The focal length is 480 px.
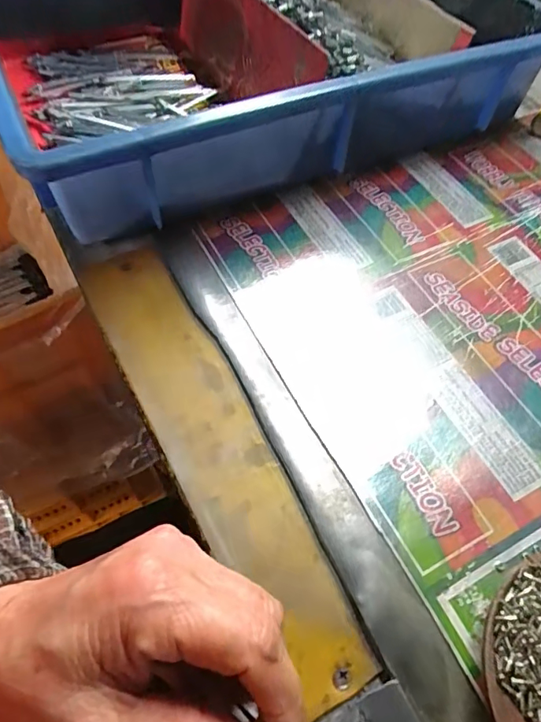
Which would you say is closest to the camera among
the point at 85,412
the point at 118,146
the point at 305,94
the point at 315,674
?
the point at 315,674

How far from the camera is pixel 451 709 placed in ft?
0.653

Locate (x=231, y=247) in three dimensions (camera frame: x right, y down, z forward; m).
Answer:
(-0.027, -0.082, 0.352)

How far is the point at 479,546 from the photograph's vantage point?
237 mm

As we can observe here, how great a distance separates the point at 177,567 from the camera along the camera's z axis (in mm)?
158

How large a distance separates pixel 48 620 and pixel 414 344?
0.241m

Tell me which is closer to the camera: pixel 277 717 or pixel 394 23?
pixel 277 717

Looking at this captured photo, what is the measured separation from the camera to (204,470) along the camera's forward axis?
254 millimetres

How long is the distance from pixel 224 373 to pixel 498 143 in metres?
0.334

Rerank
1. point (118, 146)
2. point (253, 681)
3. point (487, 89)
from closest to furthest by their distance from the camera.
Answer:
point (253, 681) < point (118, 146) < point (487, 89)

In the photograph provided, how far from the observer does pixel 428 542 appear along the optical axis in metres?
0.236

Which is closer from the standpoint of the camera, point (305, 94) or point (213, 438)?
point (213, 438)

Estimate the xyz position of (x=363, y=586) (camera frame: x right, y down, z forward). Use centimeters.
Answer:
(4.4, 10.6, 22.1)

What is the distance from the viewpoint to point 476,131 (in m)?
0.421

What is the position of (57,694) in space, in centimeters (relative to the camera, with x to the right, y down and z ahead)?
(-6.5, 10.2, 14.6)

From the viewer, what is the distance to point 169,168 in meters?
0.312

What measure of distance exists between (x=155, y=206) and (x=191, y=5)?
270 mm

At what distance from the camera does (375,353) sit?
0.985 feet

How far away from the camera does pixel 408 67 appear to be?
1.107 feet

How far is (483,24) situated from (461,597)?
1.639 ft

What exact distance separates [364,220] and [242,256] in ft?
0.327

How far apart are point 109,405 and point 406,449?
1.460 ft

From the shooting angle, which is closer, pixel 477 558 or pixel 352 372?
pixel 477 558
